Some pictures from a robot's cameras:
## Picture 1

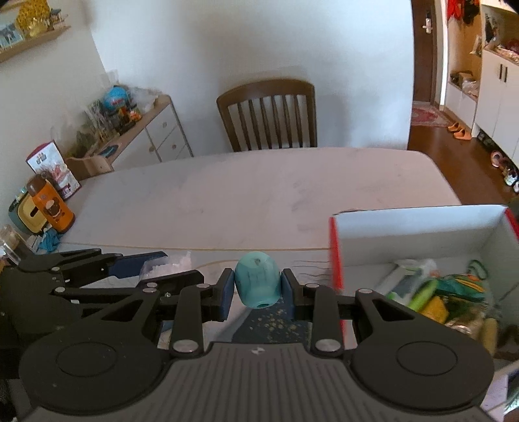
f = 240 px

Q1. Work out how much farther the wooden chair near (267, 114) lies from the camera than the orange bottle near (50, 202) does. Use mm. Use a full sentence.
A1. From the camera, the wooden chair near (267, 114) is more distant than the orange bottle near (50, 202) by 600 millimetres.

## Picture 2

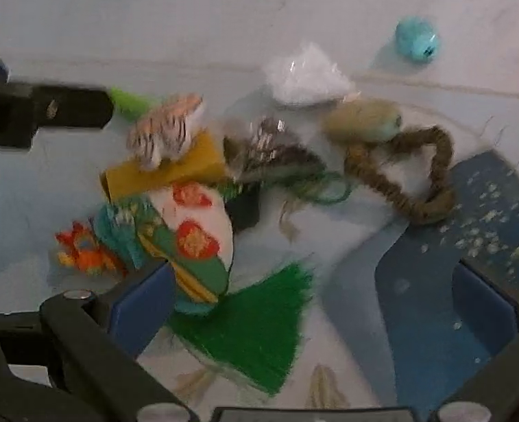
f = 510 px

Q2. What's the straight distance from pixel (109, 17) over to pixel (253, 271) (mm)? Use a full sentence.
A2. Pixel (253, 271) lies at a distance from pixel (109, 17) of about 315 millimetres.

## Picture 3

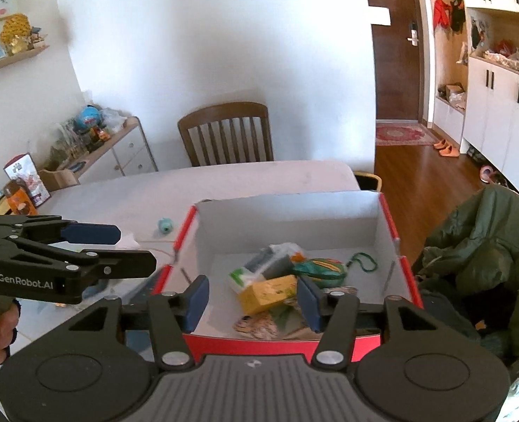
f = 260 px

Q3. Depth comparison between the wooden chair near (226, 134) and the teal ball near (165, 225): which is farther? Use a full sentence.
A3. Between the teal ball near (165, 225) and the wooden chair near (226, 134), the one that lies farther from the camera is the wooden chair.

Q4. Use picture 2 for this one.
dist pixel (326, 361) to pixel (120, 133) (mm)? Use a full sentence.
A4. Pixel (120, 133) lies at a distance from pixel (326, 361) of about 220 millimetres.

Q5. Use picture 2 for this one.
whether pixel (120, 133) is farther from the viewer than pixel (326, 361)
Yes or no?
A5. Yes

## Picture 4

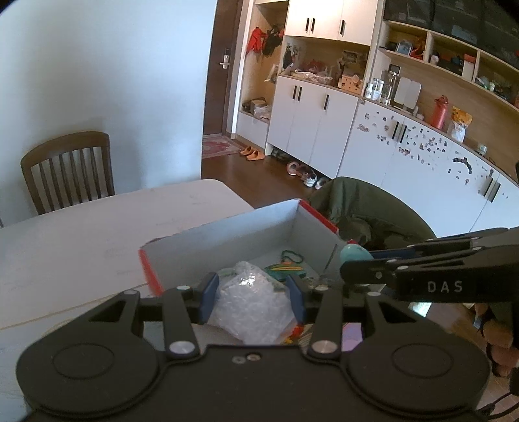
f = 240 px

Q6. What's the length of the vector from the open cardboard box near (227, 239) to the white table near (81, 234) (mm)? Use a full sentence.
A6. The open cardboard box near (227, 239) and the white table near (81, 234) are 321 millimetres apart.

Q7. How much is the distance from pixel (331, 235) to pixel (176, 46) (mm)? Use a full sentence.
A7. Between pixel (331, 235) and pixel (176, 46), the distance is 1135 millimetres.

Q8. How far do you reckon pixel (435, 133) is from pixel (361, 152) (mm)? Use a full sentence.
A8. The direct distance between pixel (435, 133) and pixel (361, 152) works out to 650 millimetres.

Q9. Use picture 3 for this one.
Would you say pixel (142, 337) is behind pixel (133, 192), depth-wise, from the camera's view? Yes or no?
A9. No

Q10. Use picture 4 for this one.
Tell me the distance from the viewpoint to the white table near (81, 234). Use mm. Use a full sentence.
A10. The z-distance from the camera to the white table near (81, 234) is 408 millimetres.

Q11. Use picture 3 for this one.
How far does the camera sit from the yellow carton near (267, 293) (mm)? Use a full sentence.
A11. From where the picture was taken, the yellow carton near (267, 293) is about 310 millimetres away.

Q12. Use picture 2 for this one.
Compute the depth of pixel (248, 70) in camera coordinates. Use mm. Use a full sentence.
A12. Pixel (248, 70) has a depth from the camera of 379 millimetres.

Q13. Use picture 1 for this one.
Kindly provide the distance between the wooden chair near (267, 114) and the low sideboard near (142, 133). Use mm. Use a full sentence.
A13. The real-world distance between the wooden chair near (267, 114) and the low sideboard near (142, 133) is approximately 591 millimetres.

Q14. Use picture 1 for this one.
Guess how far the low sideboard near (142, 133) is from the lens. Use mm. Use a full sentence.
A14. Along the camera's viewing axis, the low sideboard near (142, 133) is 936 millimetres out.

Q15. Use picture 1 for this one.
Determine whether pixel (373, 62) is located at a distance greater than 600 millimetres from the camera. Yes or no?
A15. Yes

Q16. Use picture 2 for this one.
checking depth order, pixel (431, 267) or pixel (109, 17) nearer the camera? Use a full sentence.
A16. Between pixel (431, 267) and pixel (109, 17), the one closer to the camera is pixel (431, 267).

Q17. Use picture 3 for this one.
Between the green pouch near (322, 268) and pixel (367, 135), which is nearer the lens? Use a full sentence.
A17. When pixel (367, 135) and the green pouch near (322, 268) are compared by distance to the camera, the closer is the green pouch near (322, 268).

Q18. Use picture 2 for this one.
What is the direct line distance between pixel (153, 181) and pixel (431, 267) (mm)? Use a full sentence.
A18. The distance of pixel (153, 181) from pixel (431, 267) is about 158 millimetres.

